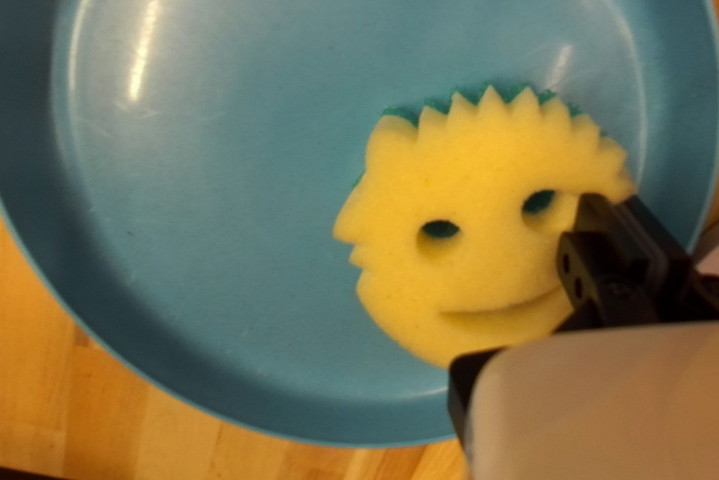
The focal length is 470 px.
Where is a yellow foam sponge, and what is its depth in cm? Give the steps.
Pixel: (457, 214)
Opposite edges: (404, 347), (536, 98)
Apparent size = sqrt((536 - 404)^2 + (347 - 98)^2) = 282 px
True size: about 9.7 cm
Depth = focal length * true size / apparent size = 470 * 9.7 / 282 = 16.2 cm
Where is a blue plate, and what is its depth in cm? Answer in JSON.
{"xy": [188, 109], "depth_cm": 17.0}
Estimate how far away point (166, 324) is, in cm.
20.2
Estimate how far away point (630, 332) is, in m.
0.079
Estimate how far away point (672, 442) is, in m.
0.062
